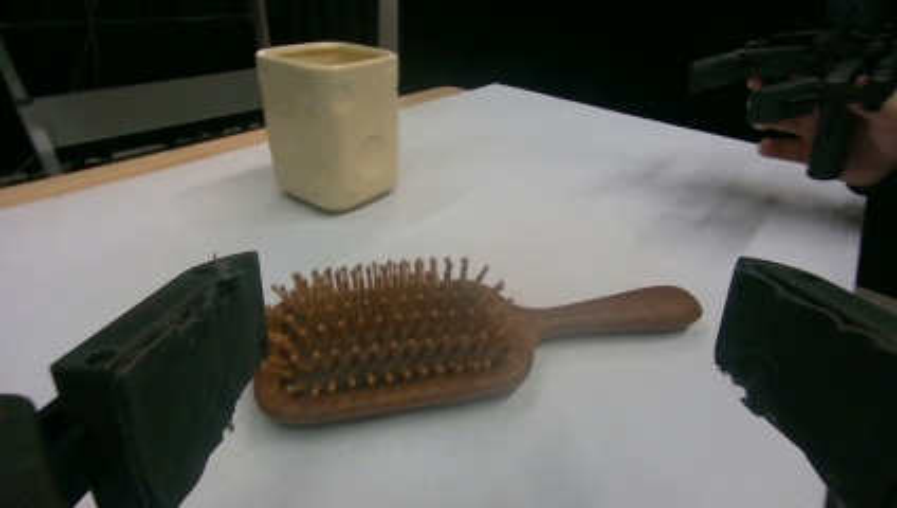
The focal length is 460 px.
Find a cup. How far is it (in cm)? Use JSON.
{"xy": [328, 81], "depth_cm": 30.1}
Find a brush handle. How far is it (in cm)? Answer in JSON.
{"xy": [648, 310], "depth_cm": 25.3}
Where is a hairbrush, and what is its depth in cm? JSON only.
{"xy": [400, 337], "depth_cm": 20.9}
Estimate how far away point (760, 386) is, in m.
0.080
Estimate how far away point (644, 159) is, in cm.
49.6
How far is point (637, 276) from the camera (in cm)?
31.0
